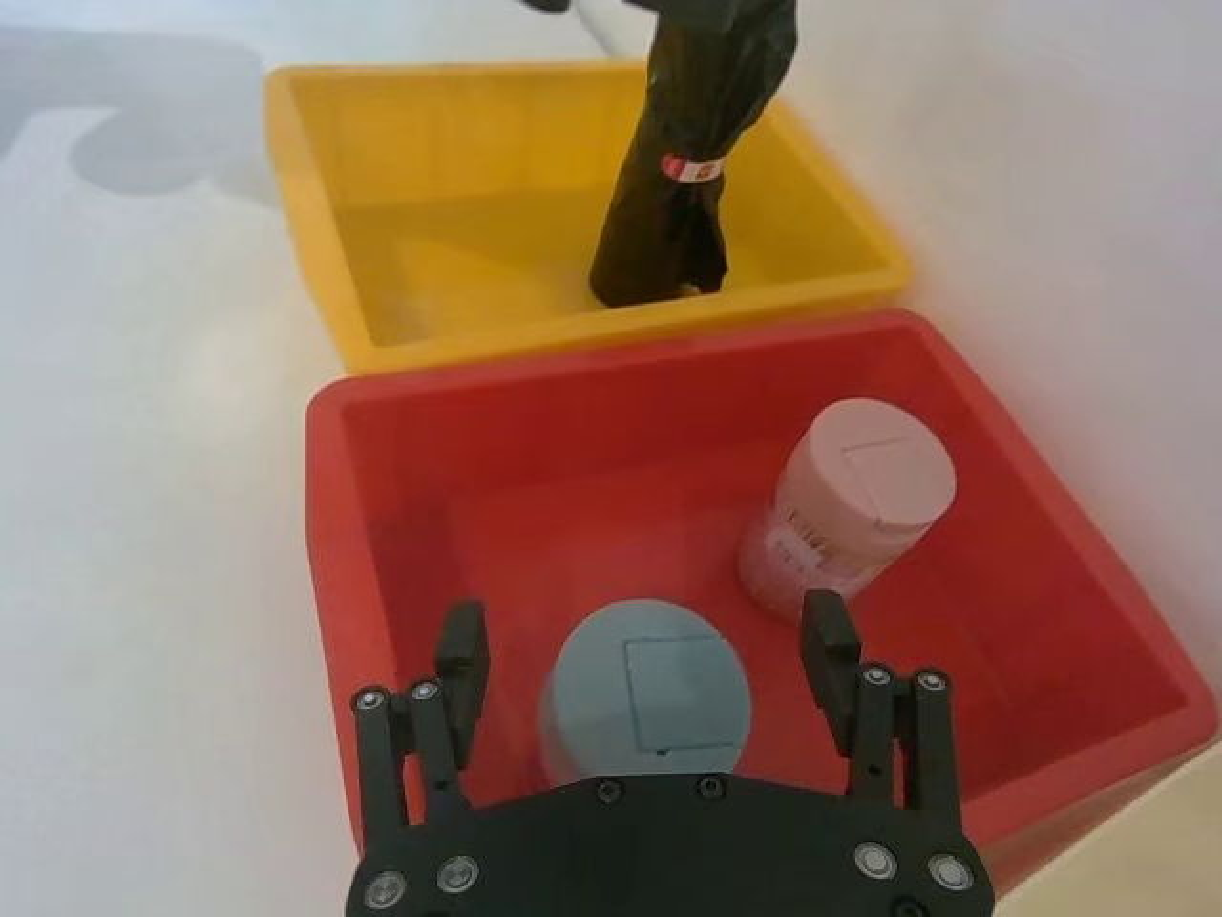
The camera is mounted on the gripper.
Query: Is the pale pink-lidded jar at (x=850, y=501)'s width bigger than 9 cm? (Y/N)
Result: N.
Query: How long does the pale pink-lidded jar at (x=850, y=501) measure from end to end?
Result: Roughly 8.7 cm.
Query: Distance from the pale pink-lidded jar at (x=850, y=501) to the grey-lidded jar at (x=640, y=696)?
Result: Roughly 9.1 cm.
